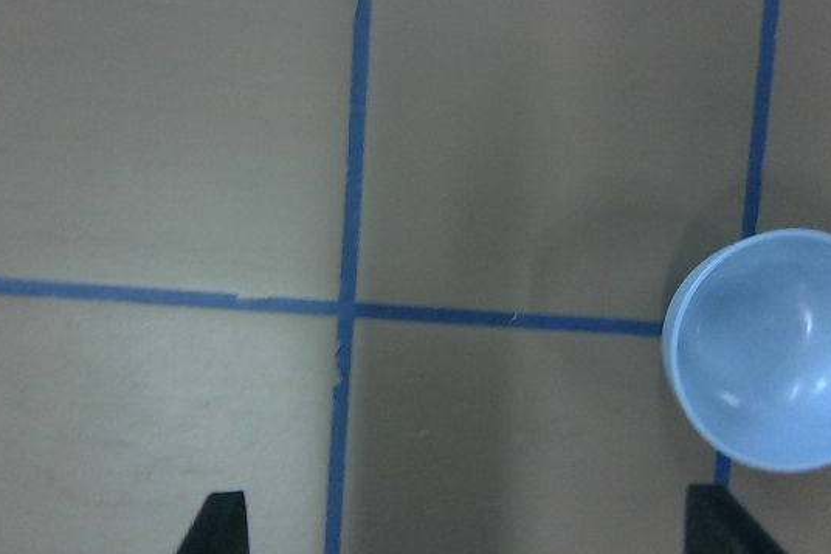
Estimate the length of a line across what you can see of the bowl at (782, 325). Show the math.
Real size ≈ 13.2 cm
Edges: (779, 230), (779, 470)
Size in pixels = 470 - 230 = 240 px
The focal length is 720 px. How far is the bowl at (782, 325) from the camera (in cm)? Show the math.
Depth = focal length · real size / size in pixels = 720 · 13.2 / 240 = 39.6 cm
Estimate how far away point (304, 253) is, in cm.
42.6
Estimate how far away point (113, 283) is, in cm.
42.1
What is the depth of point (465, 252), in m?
0.432
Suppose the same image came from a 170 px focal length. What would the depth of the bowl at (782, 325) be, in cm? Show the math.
Depth = focal length · real size / size in pixels = 170 · 13.2 / 240 = 9.3 cm
